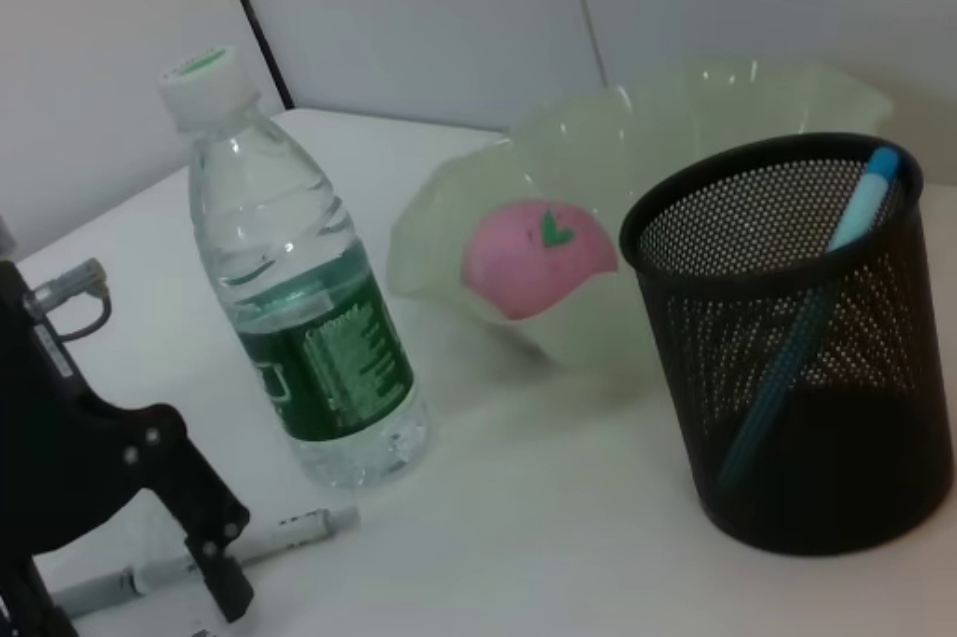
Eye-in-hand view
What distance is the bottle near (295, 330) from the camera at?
I'd say 422 mm.
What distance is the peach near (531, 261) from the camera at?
I'd say 473 mm.
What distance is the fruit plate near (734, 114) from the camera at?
I'd say 544 mm.
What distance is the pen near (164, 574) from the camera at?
I'd say 455 mm.
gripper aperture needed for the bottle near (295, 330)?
58 mm wide.
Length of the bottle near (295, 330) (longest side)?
I'd guess 179 mm.
